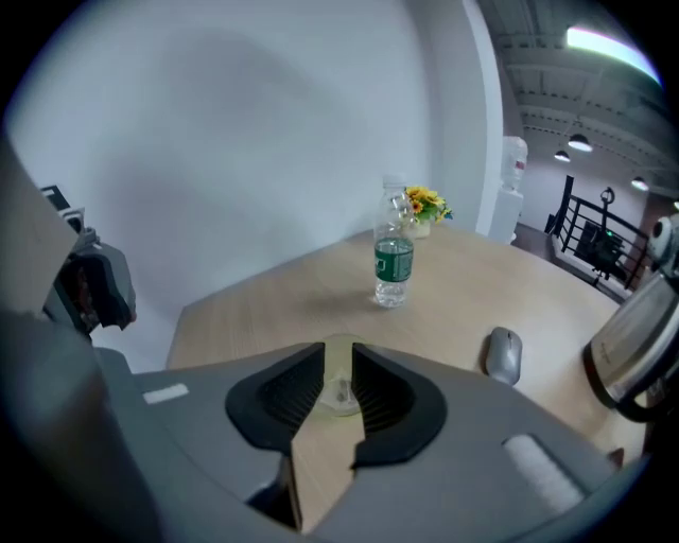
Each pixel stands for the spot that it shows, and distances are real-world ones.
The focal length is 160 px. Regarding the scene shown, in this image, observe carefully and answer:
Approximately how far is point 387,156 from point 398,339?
2.104 ft

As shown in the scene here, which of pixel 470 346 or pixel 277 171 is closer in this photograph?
pixel 470 346

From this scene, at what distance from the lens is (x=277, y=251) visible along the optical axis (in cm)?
48.8

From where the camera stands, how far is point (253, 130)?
0.305 m

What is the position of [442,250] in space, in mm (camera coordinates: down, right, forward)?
(-52, 313, 440)

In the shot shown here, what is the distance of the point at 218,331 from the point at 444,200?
731 mm

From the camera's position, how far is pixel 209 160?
0.284 metres

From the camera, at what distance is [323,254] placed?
522mm

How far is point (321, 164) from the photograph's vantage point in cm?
44.2

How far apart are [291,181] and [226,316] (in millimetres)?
400

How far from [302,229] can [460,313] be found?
0.478m

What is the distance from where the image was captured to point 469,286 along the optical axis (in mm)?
303

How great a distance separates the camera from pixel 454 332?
8.97 inches

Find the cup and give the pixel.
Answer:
(336,358)

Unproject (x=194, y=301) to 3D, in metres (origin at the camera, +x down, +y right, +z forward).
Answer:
(0.106, -0.452, 0.390)

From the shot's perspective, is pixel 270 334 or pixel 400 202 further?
pixel 270 334

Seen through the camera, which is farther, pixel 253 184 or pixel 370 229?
pixel 370 229

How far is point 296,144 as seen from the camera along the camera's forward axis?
37.8 cm
